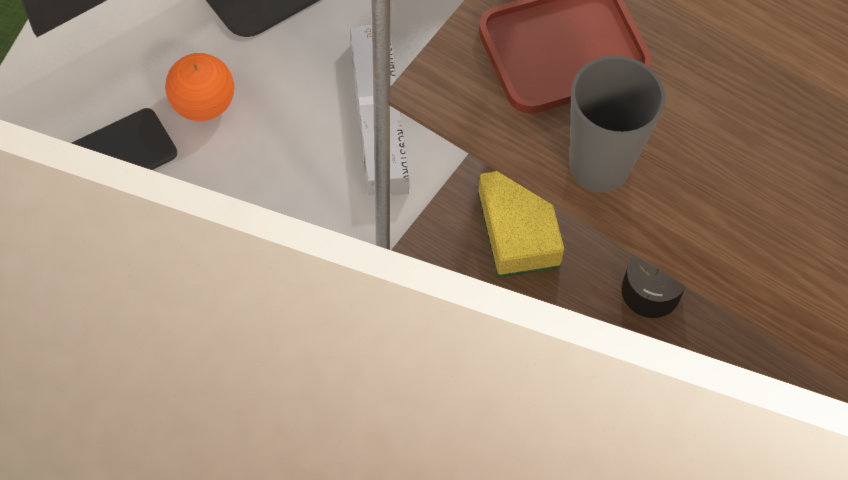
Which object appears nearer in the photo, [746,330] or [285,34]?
[746,330]

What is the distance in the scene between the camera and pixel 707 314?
1430 millimetres

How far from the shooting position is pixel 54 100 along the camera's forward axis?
1534mm

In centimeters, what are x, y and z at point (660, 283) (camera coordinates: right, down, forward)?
(22.4, 4.1, 135.6)

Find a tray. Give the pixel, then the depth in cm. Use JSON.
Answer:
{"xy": [554, 45], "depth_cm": 120.2}

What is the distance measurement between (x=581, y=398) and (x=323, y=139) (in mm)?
665

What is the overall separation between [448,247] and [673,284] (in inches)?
9.32

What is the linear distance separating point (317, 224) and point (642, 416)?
24.61 inches

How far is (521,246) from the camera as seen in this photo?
1.41 metres

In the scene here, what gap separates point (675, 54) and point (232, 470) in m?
0.57

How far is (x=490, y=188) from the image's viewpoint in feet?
4.74

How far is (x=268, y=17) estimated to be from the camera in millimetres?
1578

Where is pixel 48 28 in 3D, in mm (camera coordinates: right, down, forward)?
(-389, -219, 1481)

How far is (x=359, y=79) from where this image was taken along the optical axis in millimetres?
1512

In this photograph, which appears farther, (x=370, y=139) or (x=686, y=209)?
(x=370, y=139)

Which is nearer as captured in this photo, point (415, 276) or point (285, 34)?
point (415, 276)

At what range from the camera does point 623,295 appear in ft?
4.70

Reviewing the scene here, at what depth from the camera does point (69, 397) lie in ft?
4.45
